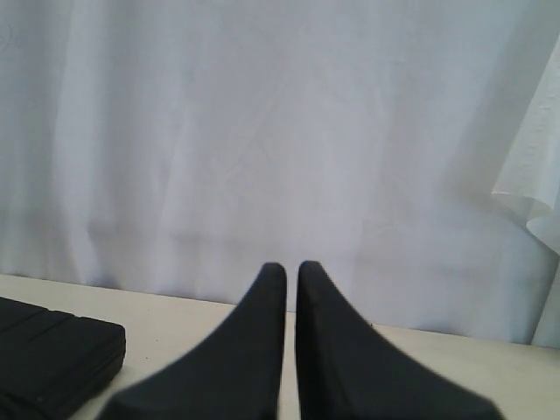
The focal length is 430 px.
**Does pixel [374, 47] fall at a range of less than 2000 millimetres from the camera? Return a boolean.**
True

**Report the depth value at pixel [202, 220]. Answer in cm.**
73.1 centimetres.

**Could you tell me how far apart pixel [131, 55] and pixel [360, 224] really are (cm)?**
45.1 centimetres.

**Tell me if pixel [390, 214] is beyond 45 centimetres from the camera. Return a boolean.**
True

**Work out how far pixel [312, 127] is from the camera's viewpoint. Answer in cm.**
68.3 centimetres.

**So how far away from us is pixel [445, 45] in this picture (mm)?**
647 millimetres.

